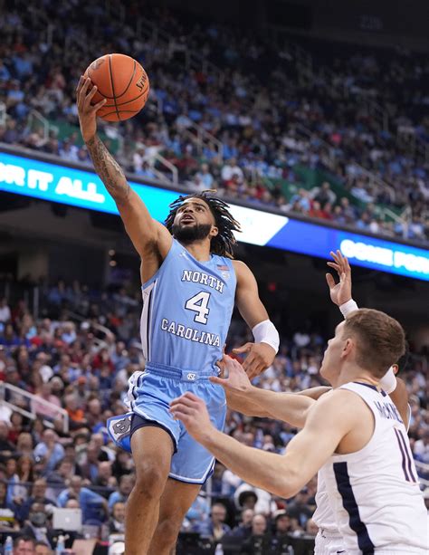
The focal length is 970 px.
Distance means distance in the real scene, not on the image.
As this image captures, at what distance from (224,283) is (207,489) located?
7.69m

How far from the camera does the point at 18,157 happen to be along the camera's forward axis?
1664cm

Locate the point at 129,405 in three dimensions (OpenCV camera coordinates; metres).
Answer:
(-0.48, 0.72, 5.45)

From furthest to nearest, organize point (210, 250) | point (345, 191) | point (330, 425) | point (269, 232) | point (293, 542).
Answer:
1. point (345, 191)
2. point (269, 232)
3. point (293, 542)
4. point (210, 250)
5. point (330, 425)

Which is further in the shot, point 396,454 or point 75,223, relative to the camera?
point 75,223

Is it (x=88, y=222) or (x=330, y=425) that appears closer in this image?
(x=330, y=425)

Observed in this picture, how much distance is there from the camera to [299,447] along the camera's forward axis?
345cm

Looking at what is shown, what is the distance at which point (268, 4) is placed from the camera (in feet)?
109

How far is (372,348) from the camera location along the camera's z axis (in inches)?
151

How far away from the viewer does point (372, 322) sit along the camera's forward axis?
150 inches

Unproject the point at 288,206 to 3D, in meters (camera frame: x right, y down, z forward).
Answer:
(1.57, -1.51, 20.64)

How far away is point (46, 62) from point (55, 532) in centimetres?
1433

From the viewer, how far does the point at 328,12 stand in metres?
34.8

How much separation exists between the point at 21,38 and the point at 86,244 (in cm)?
494

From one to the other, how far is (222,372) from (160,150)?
1488 cm

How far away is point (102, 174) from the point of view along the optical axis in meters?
5.43

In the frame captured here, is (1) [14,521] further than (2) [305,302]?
No

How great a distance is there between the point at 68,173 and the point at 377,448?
14.1 m

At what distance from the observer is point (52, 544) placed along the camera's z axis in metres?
9.45

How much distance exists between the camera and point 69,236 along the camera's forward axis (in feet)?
70.5

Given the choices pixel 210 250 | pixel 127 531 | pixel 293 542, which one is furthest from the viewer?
pixel 293 542

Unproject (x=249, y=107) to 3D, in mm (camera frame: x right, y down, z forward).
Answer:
(964, -4705, 26766)

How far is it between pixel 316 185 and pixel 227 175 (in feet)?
9.70
